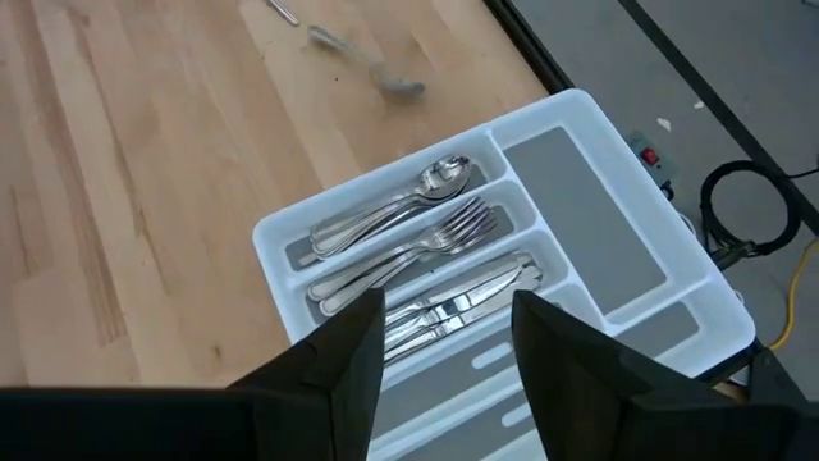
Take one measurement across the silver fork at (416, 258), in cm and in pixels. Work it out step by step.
Real size ≈ 19.3 cm
Edges: (325, 313), (490, 214)
Apparent size = √((490 - 325)² + (313 - 214)²) = 192 px
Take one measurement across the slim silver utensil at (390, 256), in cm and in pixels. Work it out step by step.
Real size ≈ 19.7 cm
Edges: (311, 299), (484, 206)
Apparent size = √((484 - 311)² + (299 - 206)²) = 196 px
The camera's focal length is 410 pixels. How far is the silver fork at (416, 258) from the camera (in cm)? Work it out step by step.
Distance from the camera = focal length · real size / apparent size = 410 · 19.3 / 192 = 41.2 cm
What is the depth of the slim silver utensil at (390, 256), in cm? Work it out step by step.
Distance from the camera = focal length · real size / apparent size = 410 · 19.7 / 196 = 41.2 cm
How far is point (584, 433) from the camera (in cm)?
7.1
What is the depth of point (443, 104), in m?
0.500
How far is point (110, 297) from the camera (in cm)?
41.3
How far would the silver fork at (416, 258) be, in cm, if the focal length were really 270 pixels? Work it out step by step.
Distance from the camera = focal length · real size / apparent size = 270 · 19.3 / 192 = 27.1 cm
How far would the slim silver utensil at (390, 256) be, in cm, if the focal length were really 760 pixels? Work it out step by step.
Distance from the camera = focal length · real size / apparent size = 760 · 19.7 / 196 = 76.4 cm
